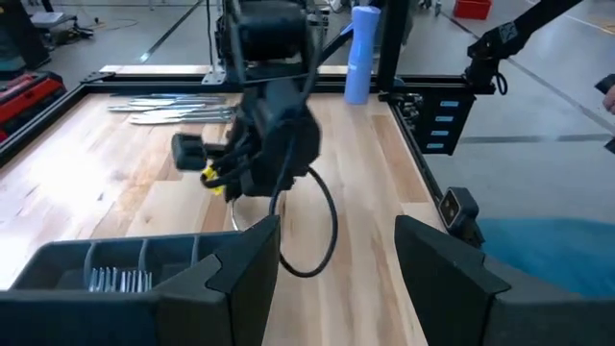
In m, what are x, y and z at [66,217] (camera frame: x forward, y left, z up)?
(0.447, 0.353, -0.061)

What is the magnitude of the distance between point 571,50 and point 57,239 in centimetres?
463.0

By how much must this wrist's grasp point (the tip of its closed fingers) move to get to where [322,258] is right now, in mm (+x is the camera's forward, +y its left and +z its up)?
(293, -6, -87)

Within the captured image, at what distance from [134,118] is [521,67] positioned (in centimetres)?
353.0

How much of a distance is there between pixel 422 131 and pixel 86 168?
0.753 m

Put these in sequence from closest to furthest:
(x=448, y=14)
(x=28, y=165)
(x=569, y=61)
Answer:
1. (x=28, y=165)
2. (x=569, y=61)
3. (x=448, y=14)

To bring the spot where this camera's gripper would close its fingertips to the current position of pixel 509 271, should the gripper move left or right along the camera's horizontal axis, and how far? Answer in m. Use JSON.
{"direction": "right", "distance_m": 0.033}

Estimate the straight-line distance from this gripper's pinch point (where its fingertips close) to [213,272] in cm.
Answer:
5.3

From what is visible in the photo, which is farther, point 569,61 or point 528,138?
point 569,61

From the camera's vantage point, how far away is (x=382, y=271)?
38.8cm

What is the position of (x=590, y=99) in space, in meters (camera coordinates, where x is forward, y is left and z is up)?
(2.516, -2.294, 0.625)

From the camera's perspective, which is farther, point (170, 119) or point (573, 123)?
point (573, 123)

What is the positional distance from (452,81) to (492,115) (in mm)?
1817

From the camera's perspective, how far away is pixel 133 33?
3.675 meters

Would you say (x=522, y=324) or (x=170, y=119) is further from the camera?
(x=170, y=119)

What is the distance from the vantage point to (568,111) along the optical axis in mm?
2359

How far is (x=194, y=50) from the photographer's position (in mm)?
3201

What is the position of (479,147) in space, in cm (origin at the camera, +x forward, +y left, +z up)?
(197.3, -108.5, 18.1)

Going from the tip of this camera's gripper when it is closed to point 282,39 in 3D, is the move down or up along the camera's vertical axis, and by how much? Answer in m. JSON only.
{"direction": "up", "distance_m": 0.149}

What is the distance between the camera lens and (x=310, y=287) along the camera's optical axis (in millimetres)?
369

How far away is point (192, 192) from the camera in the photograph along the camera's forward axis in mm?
490

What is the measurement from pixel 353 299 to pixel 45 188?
50.6 cm

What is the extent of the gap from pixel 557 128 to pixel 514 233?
2164 millimetres

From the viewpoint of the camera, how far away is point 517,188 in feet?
5.511

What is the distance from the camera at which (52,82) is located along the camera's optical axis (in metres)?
1.805

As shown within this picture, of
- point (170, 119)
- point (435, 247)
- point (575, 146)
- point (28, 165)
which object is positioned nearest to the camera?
point (435, 247)

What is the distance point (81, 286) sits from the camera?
357 millimetres
